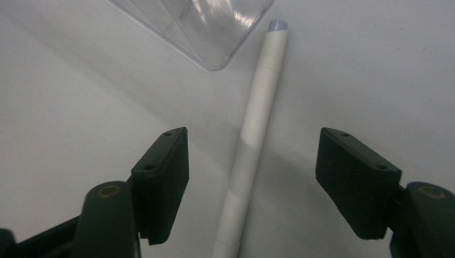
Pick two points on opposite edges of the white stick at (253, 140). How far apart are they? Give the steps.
Physical size ~ 1.1 cm
Opposite edges: (241, 137), (262, 142)
Size in the image = sqrt((262 - 241)**2 + (142 - 137)**2) = 22 px
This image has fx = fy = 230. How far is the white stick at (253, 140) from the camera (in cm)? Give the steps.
Depth = focal length * physical size / size in the image = 230 * 1.1 / 22 = 11.5 cm
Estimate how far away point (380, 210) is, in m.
0.060
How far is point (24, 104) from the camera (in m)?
0.152
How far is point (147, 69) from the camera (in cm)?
14.3
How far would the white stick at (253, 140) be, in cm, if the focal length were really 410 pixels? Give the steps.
Depth = focal length * physical size / size in the image = 410 * 1.1 / 22 = 20.5 cm
